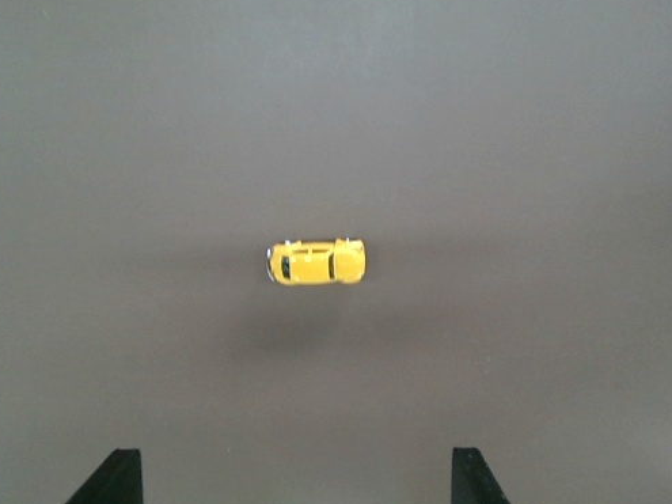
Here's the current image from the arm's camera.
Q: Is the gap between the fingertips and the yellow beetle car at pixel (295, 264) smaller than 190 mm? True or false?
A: false
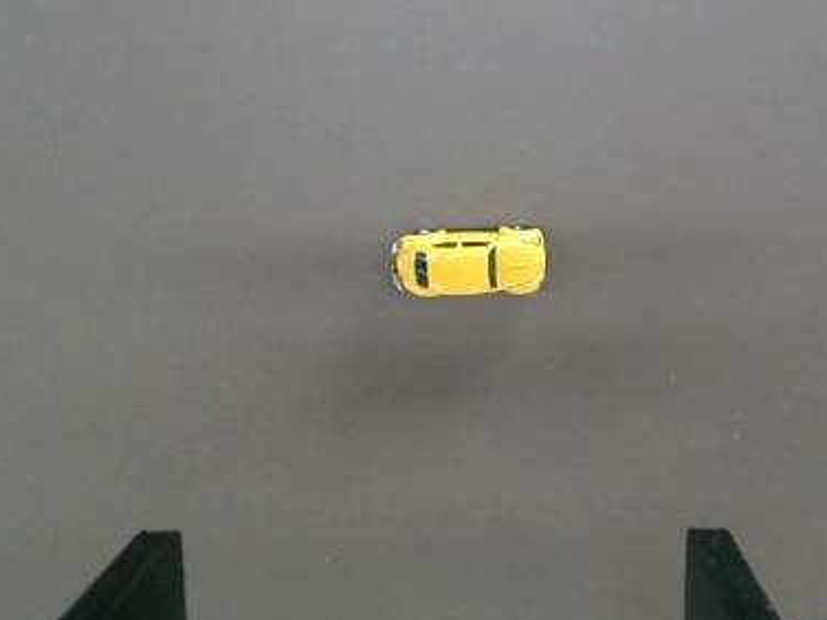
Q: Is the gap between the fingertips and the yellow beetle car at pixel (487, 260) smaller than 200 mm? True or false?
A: false
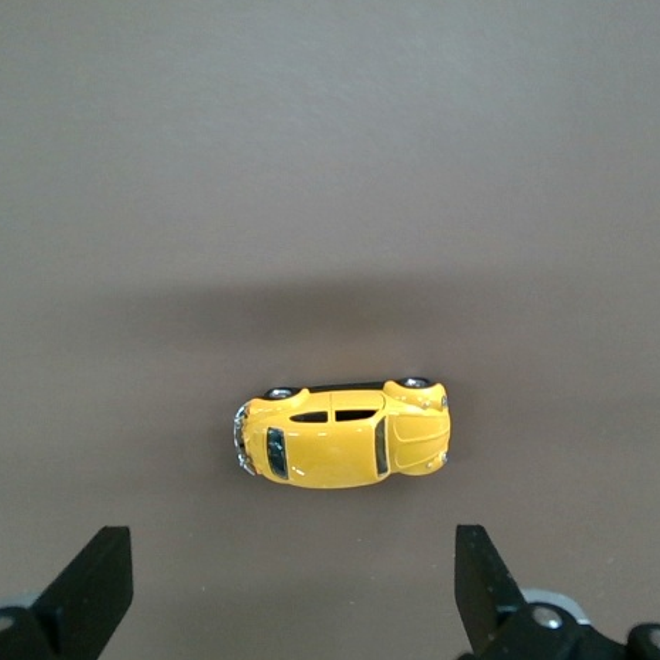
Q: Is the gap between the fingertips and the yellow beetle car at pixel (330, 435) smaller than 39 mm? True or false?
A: false
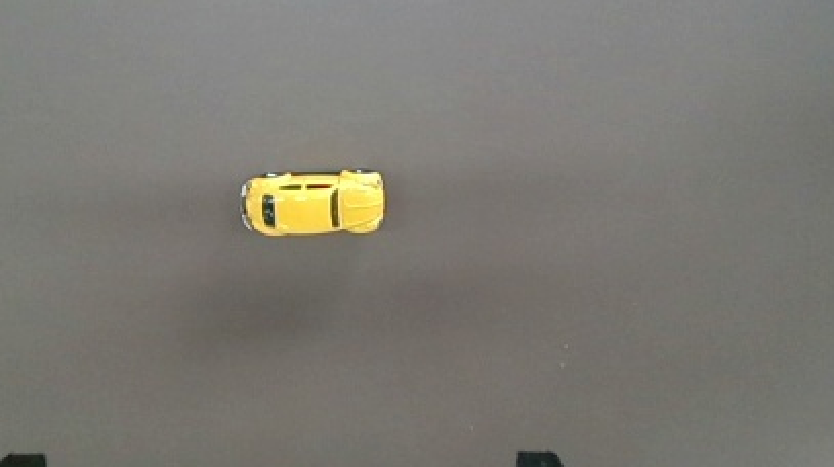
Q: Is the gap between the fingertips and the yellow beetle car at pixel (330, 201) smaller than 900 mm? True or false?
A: true
